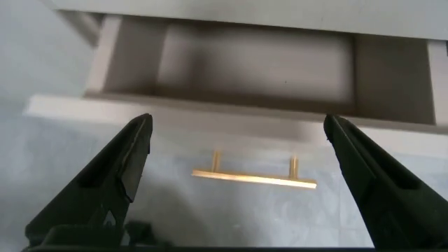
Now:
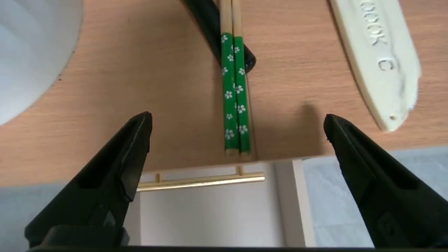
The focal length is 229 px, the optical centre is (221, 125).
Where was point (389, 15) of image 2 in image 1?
out of view
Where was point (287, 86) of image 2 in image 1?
out of view
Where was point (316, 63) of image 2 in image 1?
out of view
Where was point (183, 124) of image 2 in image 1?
out of view
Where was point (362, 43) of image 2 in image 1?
out of view
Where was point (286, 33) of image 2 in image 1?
out of view
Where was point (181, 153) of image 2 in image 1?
out of view
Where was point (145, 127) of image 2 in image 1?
on the gripper
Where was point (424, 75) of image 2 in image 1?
out of view
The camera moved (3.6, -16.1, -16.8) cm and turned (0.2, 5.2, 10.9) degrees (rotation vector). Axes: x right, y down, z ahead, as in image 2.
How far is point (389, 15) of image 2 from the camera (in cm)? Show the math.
In image 1: out of view, so can't triangulate
Estimated depth: about 17.8 cm
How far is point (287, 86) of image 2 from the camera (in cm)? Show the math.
In image 1: out of view, so can't triangulate
Estimated depth: about 16.4 cm
